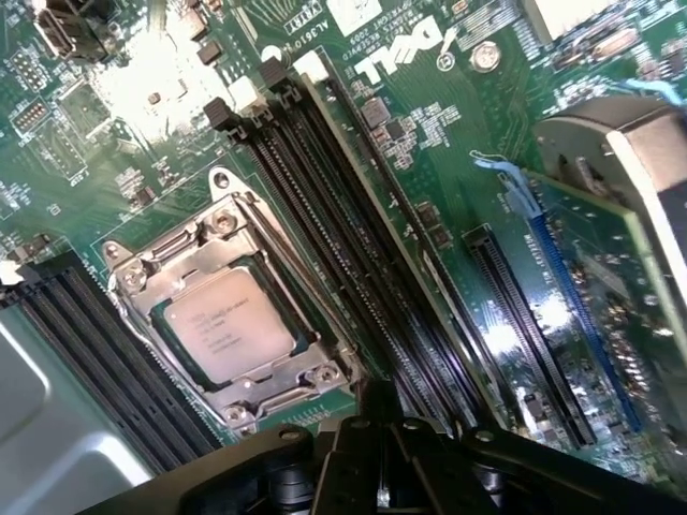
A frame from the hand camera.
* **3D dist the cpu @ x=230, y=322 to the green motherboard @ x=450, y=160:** 4 inches
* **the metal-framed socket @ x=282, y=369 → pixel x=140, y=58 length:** 5 inches
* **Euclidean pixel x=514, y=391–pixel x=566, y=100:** 4 inches
